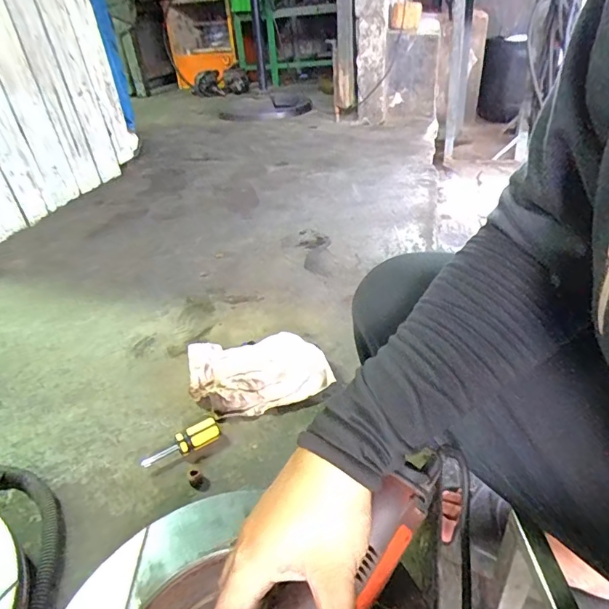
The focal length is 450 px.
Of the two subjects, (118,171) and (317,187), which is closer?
(317,187)

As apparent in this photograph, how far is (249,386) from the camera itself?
525mm

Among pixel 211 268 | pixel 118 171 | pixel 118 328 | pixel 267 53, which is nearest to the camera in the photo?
pixel 118 328

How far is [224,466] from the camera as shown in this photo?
45.3 centimetres

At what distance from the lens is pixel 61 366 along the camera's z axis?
2.000 feet

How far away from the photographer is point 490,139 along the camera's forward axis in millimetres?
2220

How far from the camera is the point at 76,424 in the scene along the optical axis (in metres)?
0.519

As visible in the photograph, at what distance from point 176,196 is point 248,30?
1759 mm

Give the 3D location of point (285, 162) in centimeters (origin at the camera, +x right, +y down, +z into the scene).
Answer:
(-5.5, -42.4, 134.3)

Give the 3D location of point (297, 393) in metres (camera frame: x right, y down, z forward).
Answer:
(-0.008, 0.102, 0.518)

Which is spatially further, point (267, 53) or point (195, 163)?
point (267, 53)

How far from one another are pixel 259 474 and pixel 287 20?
2461 mm

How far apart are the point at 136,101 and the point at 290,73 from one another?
873 mm

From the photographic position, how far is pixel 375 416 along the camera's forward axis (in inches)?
10.49

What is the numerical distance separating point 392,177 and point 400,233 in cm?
34.3

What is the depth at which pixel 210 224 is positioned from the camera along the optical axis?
3.207ft

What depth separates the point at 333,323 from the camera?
64.8 cm

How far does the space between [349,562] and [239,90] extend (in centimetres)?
247.8

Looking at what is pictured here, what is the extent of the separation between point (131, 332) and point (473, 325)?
51.8 cm

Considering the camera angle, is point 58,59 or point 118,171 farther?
point 118,171

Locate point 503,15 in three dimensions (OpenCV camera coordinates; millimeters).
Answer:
(1029, -1489, 2321)

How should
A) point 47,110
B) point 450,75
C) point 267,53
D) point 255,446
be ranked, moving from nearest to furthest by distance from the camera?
1. point 255,446
2. point 47,110
3. point 450,75
4. point 267,53

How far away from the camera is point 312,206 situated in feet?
3.386
